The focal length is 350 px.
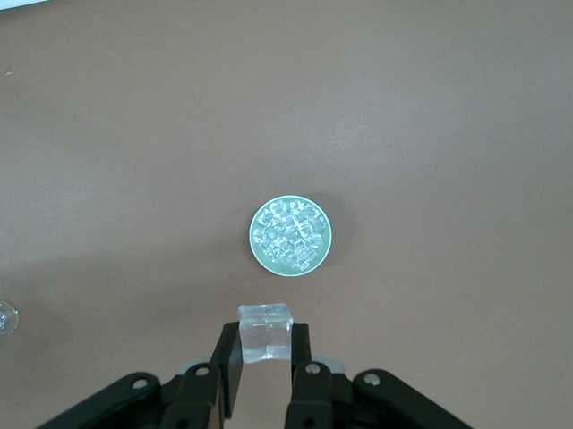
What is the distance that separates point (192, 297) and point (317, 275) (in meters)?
0.230

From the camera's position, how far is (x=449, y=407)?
637mm

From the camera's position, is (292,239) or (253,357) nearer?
(253,357)

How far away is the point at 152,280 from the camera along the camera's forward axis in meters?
0.630

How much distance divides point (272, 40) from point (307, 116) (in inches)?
5.51

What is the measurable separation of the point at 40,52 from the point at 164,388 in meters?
0.707

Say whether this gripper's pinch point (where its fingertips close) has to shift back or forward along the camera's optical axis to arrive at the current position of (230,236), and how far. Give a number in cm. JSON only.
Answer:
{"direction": "forward", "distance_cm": 45.4}

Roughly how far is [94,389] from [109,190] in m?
0.382

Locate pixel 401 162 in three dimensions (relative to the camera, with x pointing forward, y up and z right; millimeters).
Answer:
(596, 93, 195)

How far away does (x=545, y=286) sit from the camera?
0.609 meters

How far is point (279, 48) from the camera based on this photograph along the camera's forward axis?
583 mm

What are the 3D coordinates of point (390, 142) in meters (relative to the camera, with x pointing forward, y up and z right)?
(0.593, 0.126, 0.175)

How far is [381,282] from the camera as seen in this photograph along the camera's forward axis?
61.7 centimetres

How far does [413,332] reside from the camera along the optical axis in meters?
0.624

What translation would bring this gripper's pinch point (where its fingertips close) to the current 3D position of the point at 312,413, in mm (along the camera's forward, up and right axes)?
(-74, 8, 17)

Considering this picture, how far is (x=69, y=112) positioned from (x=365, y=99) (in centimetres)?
51.8

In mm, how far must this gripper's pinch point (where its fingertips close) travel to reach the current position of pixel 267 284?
465

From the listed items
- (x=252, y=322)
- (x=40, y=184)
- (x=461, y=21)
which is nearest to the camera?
(x=252, y=322)

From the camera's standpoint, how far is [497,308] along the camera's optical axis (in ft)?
2.020

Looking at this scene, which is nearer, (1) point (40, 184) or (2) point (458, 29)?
(2) point (458, 29)

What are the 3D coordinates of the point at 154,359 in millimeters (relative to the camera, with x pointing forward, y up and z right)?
(645, -270, -251)

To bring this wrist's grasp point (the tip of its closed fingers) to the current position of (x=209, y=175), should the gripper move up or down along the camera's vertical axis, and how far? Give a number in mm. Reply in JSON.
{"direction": "up", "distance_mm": 131}

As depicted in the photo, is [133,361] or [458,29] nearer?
[458,29]

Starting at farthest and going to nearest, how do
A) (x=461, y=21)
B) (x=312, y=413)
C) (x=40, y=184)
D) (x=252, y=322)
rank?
1. (x=40, y=184)
2. (x=461, y=21)
3. (x=252, y=322)
4. (x=312, y=413)

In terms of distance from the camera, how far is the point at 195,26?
0.584m

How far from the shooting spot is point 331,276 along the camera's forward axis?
619 millimetres

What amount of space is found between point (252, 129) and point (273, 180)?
0.096m
